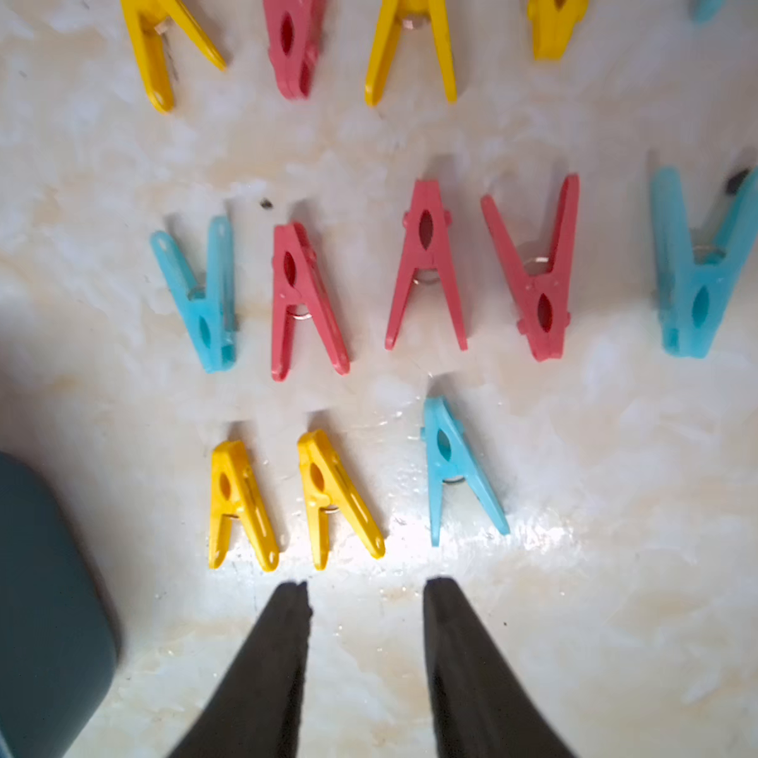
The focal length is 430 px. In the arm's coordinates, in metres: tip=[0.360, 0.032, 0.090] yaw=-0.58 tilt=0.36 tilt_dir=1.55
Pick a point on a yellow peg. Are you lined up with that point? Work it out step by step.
Yellow peg: at (329, 491)
Going straight down, the gripper lands at: (400, 471)
Error right in the picture: about -0.027 m
Error up in the picture: about -0.006 m
Picture right, in the arm's axes = (cos(yaw), sin(yaw)) = (cos(-0.58), sin(-0.58)) = (0.836, -0.548)
Picture up, in the arm's axes = (-sin(yaw), cos(yaw)) = (0.548, 0.836)
Move = error right * picture right + error up * picture up = -0.027 * (0.836, -0.548) + (-0.006) * (0.548, 0.836) = (-0.026, 0.010) m
Target = tip + move = (0.360, 0.032) + (-0.026, 0.010) = (0.334, 0.042) m
Distance to move = sqrt((-0.026)^2 + 0.010^2) = 0.028 m
Lined up (within 0.02 m)? 0.028 >= 0.02, so no
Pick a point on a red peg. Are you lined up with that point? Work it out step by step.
Red peg: at (540, 293)
Going straight down, the gripper lands at: (400, 471)
Error right in the picture: about 0.047 m
Error up in the picture: about 0.068 m
Picture right, in the arm's axes = (cos(yaw), sin(yaw)) = (cos(-0.58), sin(-0.58)) = (0.836, -0.548)
Picture up, in the arm's axes = (-sin(yaw), cos(yaw)) = (0.548, 0.836)
Move = error right * picture right + error up * picture up = 0.047 * (0.836, -0.548) + 0.068 * (0.548, 0.836) = (0.077, 0.031) m
Target = tip + move = (0.360, 0.032) + (0.077, 0.031) = (0.437, 0.063) m
Distance to move = sqrt(0.077^2 + 0.031^2) = 0.083 m
Lined up (within 0.02 m)? 0.083 >= 0.02, so no
